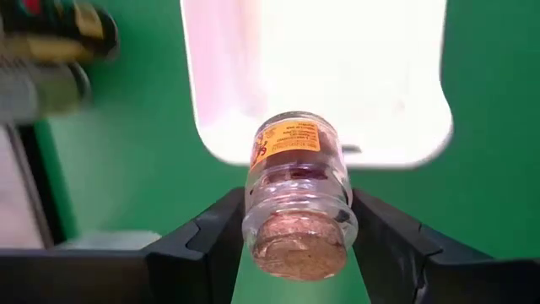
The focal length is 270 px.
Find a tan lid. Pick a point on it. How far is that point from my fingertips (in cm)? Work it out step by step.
Where the fingertips would meet: pixel (297, 202), depth ≈ 11.0 cm
Tan lid: pixel (300, 247), depth ≈ 7.9 cm
Forward = object depth - fingertip depth = 7.9 - 11.0 = -3.1 cm
Right of the fingertips ≈ -0.2 cm
Down from the fingertips ≈ 0.8 cm
Straight-line distance = √(forward² + right² + down²) = √((-3.1)² + (-0.2)² + 0.8²) = 3.2 cm
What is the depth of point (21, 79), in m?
0.210
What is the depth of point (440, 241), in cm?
6.5
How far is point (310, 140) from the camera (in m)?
0.101
